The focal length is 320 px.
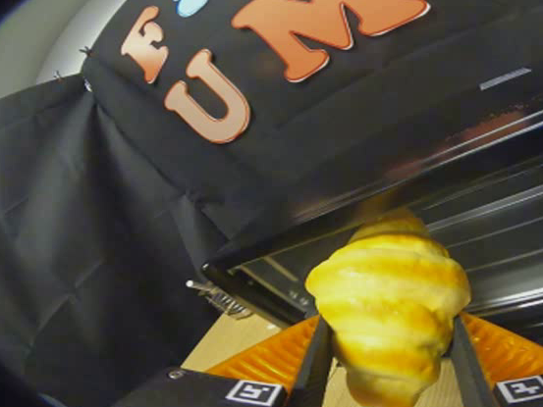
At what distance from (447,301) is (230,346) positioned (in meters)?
0.585

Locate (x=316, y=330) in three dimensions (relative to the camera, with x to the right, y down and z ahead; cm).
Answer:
(1.6, 6.5, 13.0)

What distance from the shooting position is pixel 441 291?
113mm

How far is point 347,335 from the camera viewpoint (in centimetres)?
12.2

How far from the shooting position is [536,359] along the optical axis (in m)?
0.065

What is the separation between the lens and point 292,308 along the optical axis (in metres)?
0.280

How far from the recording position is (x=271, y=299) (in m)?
0.276

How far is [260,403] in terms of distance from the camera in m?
0.070

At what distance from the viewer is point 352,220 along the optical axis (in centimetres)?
14.9

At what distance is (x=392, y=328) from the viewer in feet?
0.360

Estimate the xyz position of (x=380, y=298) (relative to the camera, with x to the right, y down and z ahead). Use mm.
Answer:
(41, 45, 117)

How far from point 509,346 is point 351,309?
6.6 centimetres

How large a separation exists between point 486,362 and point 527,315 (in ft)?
0.359

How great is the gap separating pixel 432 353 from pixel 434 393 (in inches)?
5.64

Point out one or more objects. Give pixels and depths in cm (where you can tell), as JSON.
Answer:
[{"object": "metal tray", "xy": [529, 237]}, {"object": "golden croissant", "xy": [389, 308], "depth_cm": 11.4}, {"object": "black toaster oven", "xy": [539, 165]}]

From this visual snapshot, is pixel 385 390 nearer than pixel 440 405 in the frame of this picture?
Yes
